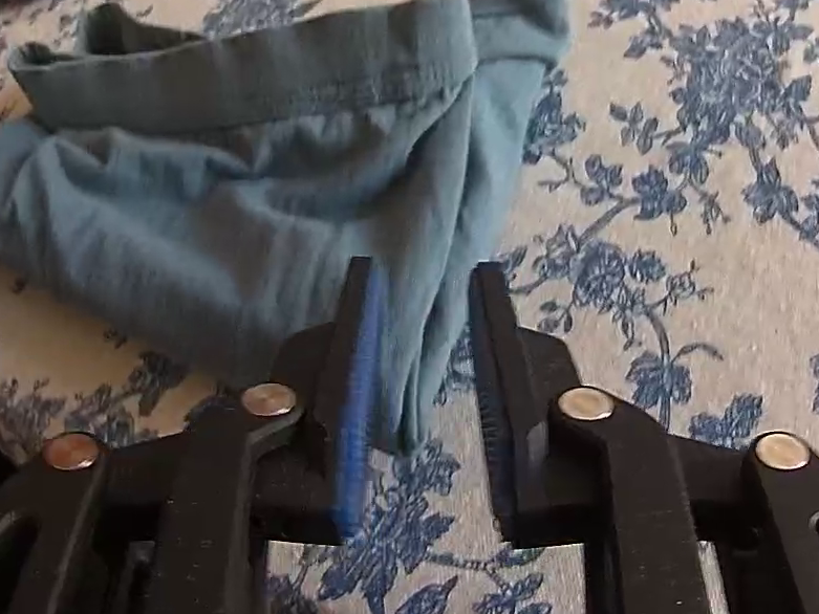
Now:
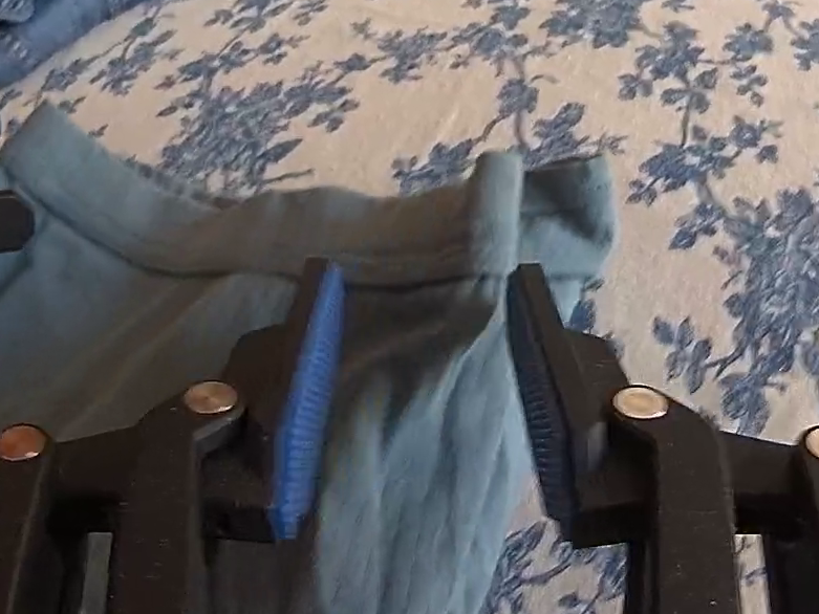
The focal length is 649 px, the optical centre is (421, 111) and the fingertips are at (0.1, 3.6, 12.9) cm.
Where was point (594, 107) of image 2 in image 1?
out of view
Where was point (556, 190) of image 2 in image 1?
out of view
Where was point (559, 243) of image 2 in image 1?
[524, 35]
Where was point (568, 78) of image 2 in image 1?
out of view
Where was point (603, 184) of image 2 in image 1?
out of view
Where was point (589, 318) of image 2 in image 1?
[556, 103]
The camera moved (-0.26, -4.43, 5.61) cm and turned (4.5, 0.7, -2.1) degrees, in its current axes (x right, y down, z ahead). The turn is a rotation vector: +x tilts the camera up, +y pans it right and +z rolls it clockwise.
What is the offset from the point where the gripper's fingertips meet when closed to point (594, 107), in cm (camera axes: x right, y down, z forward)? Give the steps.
In image 1: out of view, so can't triangulate
Estimated depth ≈ 26.0 cm
Right of the camera ≈ 7.1 cm
Down from the camera ≈ -0.2 cm
Offset = (right, down, depth) - fingertips = (7.1, -0.2, 26.0) - (0.1, 3.6, 12.9) = (7.0, -3.8, 13.1) cm
Between the fingers? no
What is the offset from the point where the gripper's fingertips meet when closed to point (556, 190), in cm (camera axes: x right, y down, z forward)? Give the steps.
In image 1: out of view, so can't triangulate
Estimated depth ≈ 17.4 cm
Right of the camera = (x - centre x) · depth / focal length = (556 - 421) · 17.4 / 649 = 3.6 cm
Down from the camera = (y - centre y) · depth / focal length = (190 - 111) · 17.4 / 649 = 2.1 cm
Offset = (right, down, depth) - fingertips = (3.6, 2.1, 17.4) - (0.1, 3.6, 12.9) = (3.5, -1.5, 4.5) cm
Between the fingers? no
